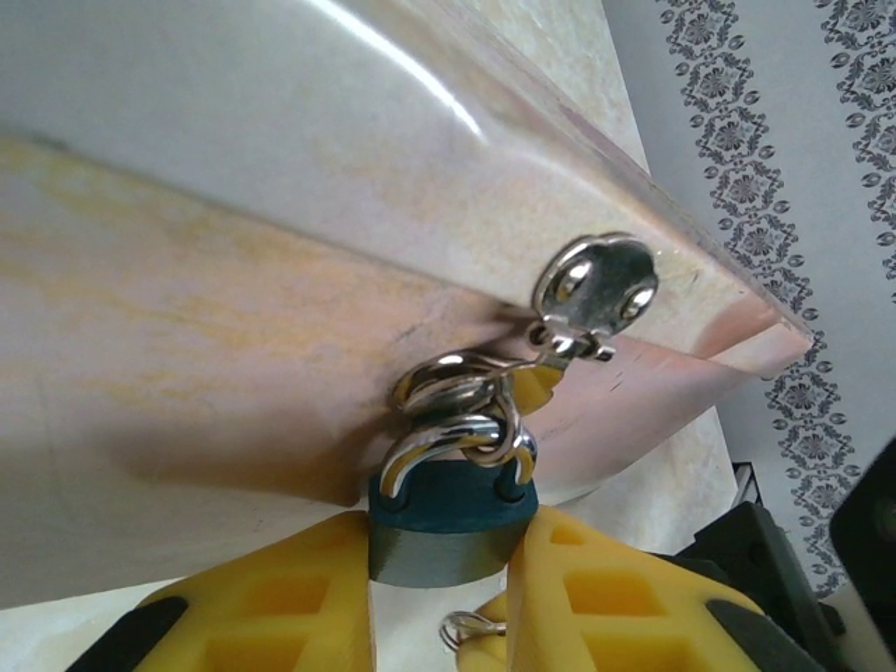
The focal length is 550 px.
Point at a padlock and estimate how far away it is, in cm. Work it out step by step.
Location: (452, 525)
Opposite edges: (369, 536), (536, 500)
Span in the image = sqrt((536 - 369)**2 + (536 - 500)**2) = 171 px
Real span ~ 2.5 cm
Depth = focal length * real span / span in the image = 550 * 2.5 / 171 = 8.0 cm
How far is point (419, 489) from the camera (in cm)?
8.2
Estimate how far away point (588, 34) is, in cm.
52.9
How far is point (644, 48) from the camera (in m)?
0.623
